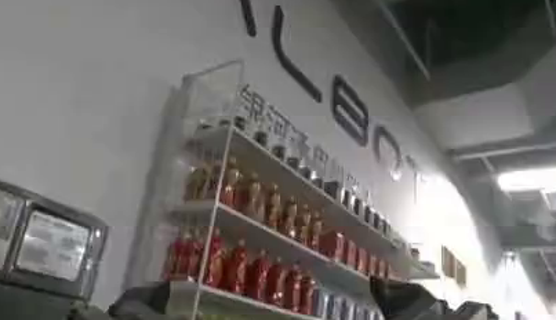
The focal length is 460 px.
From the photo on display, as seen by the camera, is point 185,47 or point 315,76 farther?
point 315,76

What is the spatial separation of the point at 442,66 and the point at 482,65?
39.8 centimetres

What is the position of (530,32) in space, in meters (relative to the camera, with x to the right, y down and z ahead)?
(2.456, -1.239, 4.629)

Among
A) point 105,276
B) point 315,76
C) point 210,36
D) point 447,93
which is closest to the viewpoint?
point 105,276

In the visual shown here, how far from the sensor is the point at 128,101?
1.926 meters

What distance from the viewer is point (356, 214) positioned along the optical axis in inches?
106.95

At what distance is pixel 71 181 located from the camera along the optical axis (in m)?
1.665

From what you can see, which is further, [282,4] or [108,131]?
[282,4]

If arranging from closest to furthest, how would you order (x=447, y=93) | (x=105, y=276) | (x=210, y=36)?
1. (x=105, y=276)
2. (x=210, y=36)
3. (x=447, y=93)

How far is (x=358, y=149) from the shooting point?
3.743m

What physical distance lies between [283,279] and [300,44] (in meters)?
1.685

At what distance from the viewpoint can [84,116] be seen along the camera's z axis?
1740mm

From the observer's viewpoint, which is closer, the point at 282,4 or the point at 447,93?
the point at 282,4

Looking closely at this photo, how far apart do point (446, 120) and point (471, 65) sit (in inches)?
24.88

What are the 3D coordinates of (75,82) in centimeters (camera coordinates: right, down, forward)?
(-78.1, -29.9, 172.5)

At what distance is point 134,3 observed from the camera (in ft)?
6.628

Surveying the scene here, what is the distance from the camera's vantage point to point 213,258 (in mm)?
1887

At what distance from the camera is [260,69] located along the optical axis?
2.751 m

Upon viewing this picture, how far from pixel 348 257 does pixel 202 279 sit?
1.340 metres

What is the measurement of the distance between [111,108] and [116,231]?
502 mm

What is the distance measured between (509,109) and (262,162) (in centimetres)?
369.8

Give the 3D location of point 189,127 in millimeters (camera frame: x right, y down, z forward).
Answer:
(-395, -143, 2024)

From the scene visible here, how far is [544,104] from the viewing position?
4.956m
